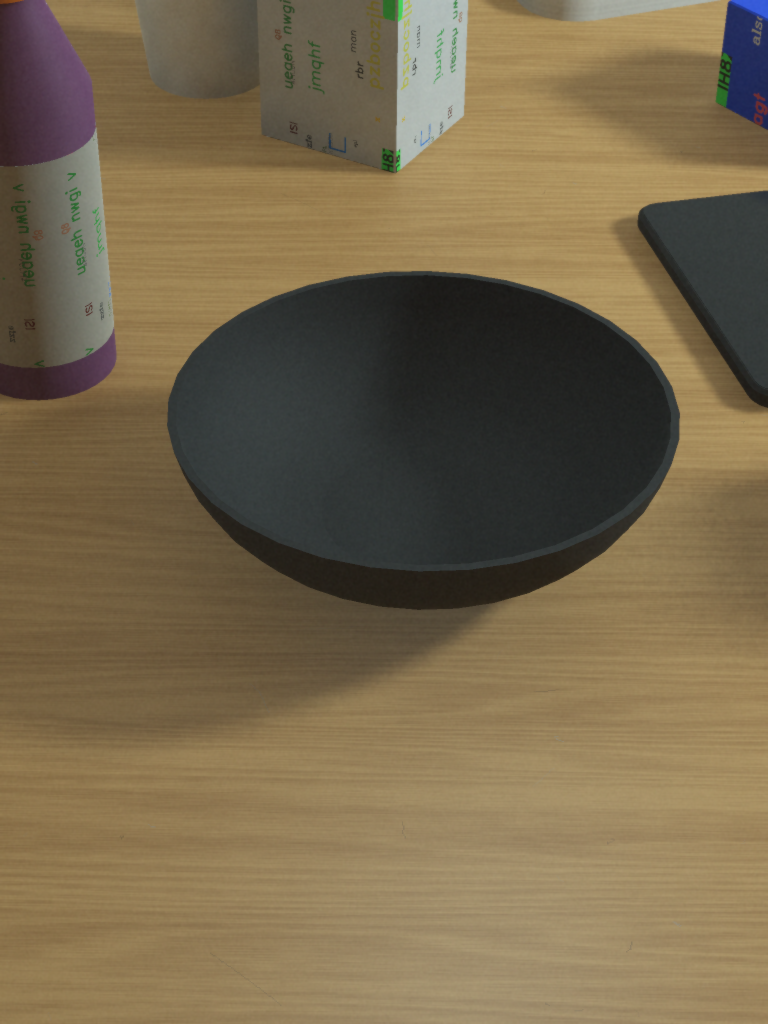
- depth at the bowl @ (423, 436): 732 millimeters
- measured distance the spot at pixel (113, 242) to the bowl @ (423, 436): 194 millimeters
- Distance (the spot at pixel (432, 471), the spot at pixel (356, 129)): 238 millimeters
